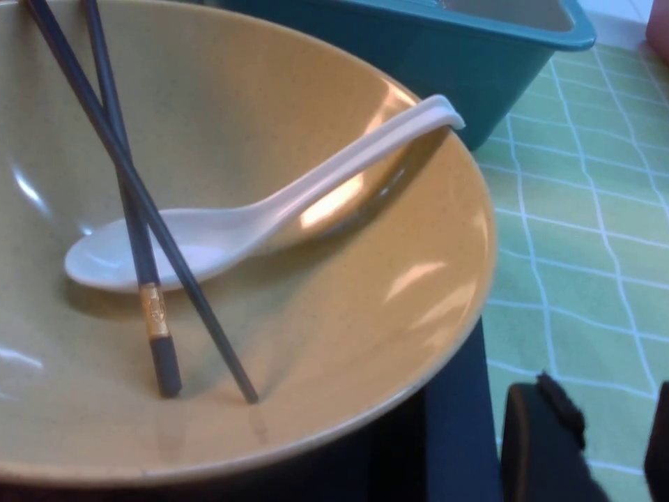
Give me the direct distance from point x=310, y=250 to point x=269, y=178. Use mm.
38 millimetres
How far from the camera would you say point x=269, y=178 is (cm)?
27.7 centimetres
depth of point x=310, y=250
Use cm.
26.4 centimetres
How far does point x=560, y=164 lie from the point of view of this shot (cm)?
41.0 centimetres
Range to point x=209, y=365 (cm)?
23.3 centimetres
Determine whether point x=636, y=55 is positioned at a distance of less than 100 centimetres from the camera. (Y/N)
Y
